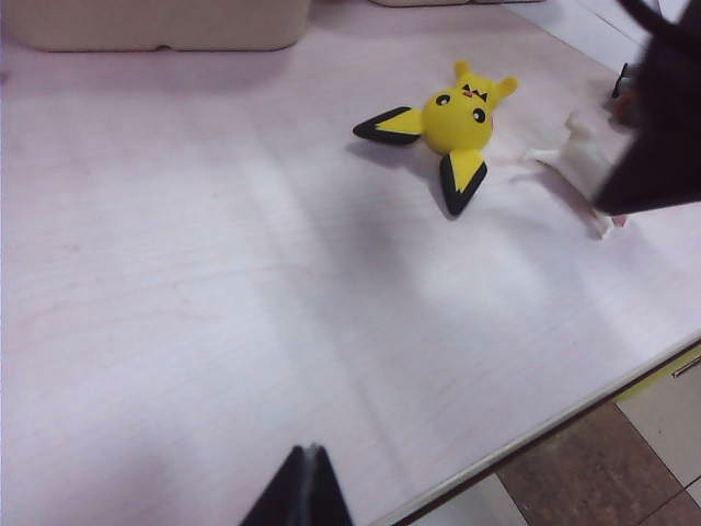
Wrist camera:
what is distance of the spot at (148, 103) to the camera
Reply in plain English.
That's 241 mm.
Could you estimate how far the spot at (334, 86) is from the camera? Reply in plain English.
That's 267 mm.
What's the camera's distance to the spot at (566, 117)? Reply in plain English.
Looks like 272 mm.
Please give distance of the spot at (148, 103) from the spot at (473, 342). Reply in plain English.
The distance is about 188 mm.
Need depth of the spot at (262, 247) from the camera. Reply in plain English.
About 198 mm from the camera.
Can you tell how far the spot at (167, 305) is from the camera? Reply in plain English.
About 178 mm.
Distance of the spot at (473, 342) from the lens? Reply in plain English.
I'd estimate 183 mm.
